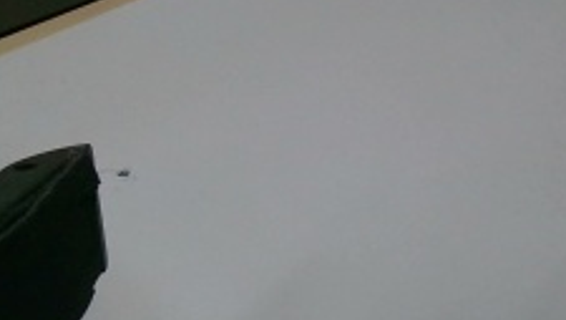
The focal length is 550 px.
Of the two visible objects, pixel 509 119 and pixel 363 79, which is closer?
pixel 509 119

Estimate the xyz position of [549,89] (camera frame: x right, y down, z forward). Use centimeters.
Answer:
(13.9, -3.7, 27.2)

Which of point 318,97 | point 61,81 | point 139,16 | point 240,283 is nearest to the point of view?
point 240,283

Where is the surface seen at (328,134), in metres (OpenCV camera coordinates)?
(0.023, -0.012, 0.269)

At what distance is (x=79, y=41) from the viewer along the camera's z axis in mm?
421

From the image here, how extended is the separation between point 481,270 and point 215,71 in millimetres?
217

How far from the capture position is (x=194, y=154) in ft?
0.90

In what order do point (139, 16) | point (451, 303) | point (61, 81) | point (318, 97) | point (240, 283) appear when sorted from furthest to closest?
point (139, 16)
point (61, 81)
point (318, 97)
point (240, 283)
point (451, 303)

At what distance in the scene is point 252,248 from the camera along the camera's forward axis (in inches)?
8.40

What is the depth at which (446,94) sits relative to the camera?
0.28m

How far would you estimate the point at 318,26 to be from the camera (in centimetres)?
37.7

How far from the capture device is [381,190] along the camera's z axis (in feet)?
0.75

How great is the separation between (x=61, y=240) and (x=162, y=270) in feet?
0.44

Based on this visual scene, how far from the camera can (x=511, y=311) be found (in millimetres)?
171

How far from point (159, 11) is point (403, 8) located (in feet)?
0.65

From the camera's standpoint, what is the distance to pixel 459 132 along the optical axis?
25.3 cm

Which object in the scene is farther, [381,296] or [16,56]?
[16,56]

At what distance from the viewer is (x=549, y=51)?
0.30 m

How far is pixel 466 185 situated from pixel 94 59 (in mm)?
279

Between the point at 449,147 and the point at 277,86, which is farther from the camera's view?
the point at 277,86

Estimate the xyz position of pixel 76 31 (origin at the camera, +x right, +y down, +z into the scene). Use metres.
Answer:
(-0.159, -0.100, 0.437)

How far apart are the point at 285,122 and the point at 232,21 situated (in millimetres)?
153

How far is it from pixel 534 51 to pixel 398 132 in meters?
0.11
